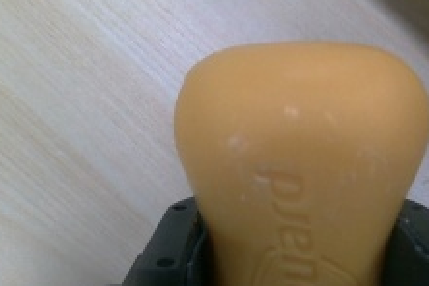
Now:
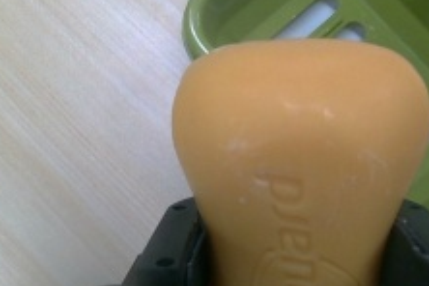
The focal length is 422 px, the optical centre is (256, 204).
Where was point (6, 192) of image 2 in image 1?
[60, 90]
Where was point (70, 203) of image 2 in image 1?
[149, 101]
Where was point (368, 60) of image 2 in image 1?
moved
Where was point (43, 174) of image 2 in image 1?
[109, 63]
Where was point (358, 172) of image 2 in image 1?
moved
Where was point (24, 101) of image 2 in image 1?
out of view
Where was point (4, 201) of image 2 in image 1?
[58, 103]
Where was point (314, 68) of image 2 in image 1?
moved
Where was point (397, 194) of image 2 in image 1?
on the gripper
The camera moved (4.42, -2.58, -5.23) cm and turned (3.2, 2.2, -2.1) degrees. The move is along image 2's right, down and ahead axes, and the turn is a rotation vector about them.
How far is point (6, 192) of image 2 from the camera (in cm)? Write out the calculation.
Same point in image 1: (60, 90)
Lens distortion: small
With the camera's turn undone = (60, 90) rotated by (-3.2, -2.2, 2.1) degrees = (47, 106)
Shift in y = 106 - 192 = -86 px
Pixels from centre = 106 - 204 = -98 px
Depth = (focal length * move down - pixels from centre * move ahead) / shift = (422 * (-2.58) - (-98) * (-5.23)) / (-86) = (-1088.76 - 512.54) / (-86) = -1601.3 / (-86) = 18.6 cm
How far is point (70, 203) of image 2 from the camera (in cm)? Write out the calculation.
Same point in image 1: (149, 101)
Lens distortion: small
With the camera's turn undone = (149, 101) rotated by (-3.2, -2.2, 2.1) degrees = (136, 121)
Shift in y = 121 - 203 = -82 px
Pixels from centre = 121 - 204 = -83 px
Depth = (focal length * move down - pixels from centre * move ahead) / shift = (422 * (-2.58) - (-83) * (-5.23)) / (-82) = (-1088.76 - 434.09) / (-82) = -1522.85 / (-82) = 18.6 cm
